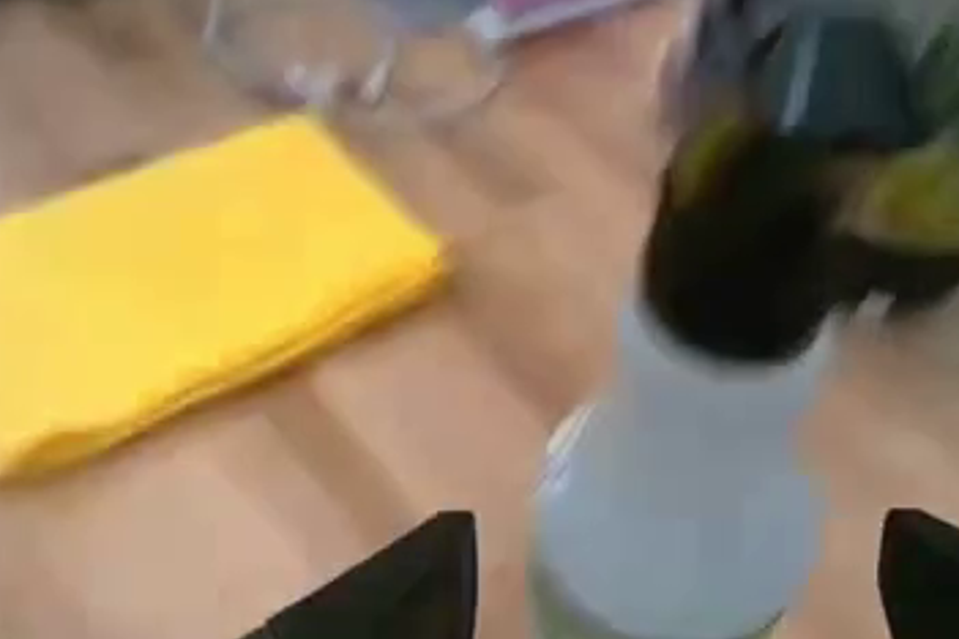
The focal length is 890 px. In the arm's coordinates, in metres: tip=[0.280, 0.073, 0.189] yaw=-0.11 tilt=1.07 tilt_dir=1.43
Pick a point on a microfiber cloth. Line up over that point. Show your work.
Microfiber cloth: at (116, 301)
Spot straight below the gripper: below the picture
Offset right in the picture ≈ -0.213 m
Offset up in the picture ≈ 0.220 m
Picture right, in the arm's axes = (cos(yaw), sin(yaw)) = (cos(-0.11), sin(-0.11)) = (0.994, -0.110)
Picture up, in the arm's axes = (-sin(yaw), cos(yaw)) = (0.110, 0.994)
Move = offset right × picture right + offset up × picture up = -0.213 × (0.994, -0.110) + 0.220 × (0.110, 0.994) = (-0.188, 0.242) m
New position = tip + move = (0.280, 0.073) + (-0.188, 0.242) = (0.092, 0.315) m
Distance to move = √((-0.188)² + 0.242²) = 0.306 m
Lined up before the move (within 0.02 m)? 0.306 ≥ 0.02, so no
